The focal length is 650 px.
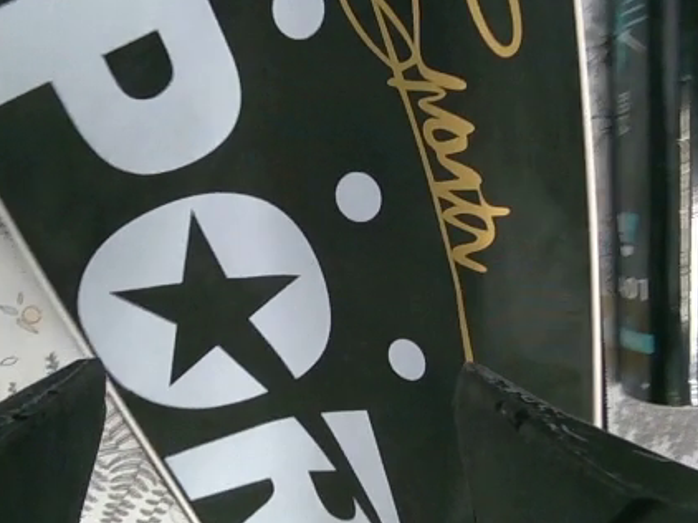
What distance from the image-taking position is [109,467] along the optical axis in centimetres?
28.2

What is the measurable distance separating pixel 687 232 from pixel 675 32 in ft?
0.420

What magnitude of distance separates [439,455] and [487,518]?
0.126 meters

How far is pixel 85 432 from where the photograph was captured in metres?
0.130

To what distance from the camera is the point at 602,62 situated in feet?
1.543

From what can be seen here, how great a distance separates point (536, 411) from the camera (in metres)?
0.111

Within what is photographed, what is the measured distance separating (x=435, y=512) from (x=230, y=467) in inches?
3.60

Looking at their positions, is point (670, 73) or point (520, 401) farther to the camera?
point (670, 73)

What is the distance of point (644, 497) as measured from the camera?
0.076m

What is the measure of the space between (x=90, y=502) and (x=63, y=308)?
0.091 metres

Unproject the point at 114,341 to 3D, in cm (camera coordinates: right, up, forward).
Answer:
(-9.8, -3.4, 26.1)

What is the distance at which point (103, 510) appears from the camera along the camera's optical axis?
0.281 metres

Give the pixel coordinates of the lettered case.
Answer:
[248,268]

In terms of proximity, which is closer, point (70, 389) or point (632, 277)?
point (70, 389)

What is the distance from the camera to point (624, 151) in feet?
1.523

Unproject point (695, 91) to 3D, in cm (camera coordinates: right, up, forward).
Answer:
(22.2, 10.9, 44.1)

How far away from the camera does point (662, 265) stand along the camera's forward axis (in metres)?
0.458

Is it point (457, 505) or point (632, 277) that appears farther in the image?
point (632, 277)
